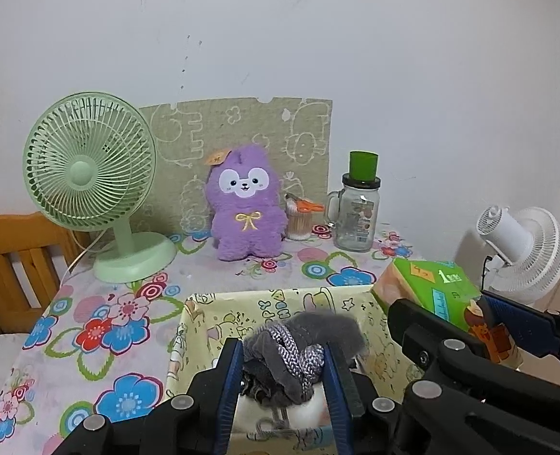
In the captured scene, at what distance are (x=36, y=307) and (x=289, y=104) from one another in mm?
868

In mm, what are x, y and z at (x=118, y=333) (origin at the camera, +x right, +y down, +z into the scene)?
(-226, 140, 350)

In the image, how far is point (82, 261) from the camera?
20.74 inches

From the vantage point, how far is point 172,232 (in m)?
0.640

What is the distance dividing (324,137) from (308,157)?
0.186ft

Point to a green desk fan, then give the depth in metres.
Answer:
[94, 180], 0.351 metres

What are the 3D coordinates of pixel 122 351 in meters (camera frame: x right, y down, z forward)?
(-0.205, 0.153, 0.320)

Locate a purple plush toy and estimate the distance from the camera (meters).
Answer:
(246,204), 0.520 meters

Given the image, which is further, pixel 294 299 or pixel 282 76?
pixel 282 76

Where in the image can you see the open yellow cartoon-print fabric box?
[205,334]

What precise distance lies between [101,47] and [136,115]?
0.294m

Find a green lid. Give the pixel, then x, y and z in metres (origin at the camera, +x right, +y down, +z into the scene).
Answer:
(363, 167), at (0.147, -0.110, 0.508)

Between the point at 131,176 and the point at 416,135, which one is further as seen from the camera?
the point at 416,135

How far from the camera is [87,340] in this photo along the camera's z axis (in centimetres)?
33.1

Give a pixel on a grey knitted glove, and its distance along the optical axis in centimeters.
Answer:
(301, 351), 10.8 centimeters

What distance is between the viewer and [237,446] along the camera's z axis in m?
0.140

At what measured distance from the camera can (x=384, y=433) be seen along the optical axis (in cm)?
6.0

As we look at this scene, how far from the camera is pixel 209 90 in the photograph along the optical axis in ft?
1.770

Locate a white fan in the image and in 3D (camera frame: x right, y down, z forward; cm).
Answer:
(523, 247), at (62.5, 2.4, 57.5)

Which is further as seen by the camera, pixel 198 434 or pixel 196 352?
pixel 196 352

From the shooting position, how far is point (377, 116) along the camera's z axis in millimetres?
608

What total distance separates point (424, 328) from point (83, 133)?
42.8cm

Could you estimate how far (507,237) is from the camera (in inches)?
22.86
